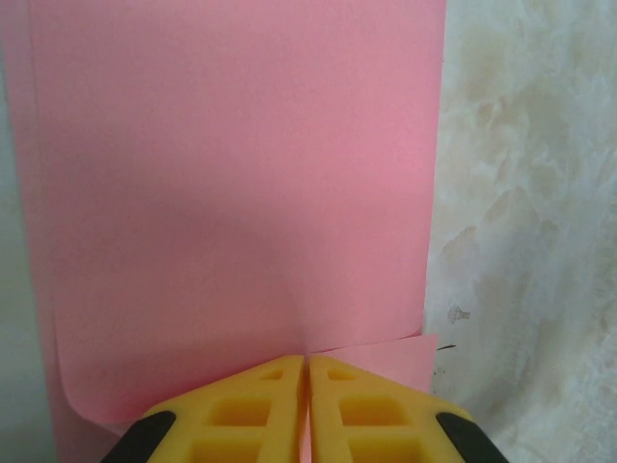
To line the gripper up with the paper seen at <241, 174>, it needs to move 0.5 inches left.
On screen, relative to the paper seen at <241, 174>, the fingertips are lower.
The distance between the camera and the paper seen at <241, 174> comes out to 3.0 inches.
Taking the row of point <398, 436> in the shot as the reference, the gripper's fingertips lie above it.
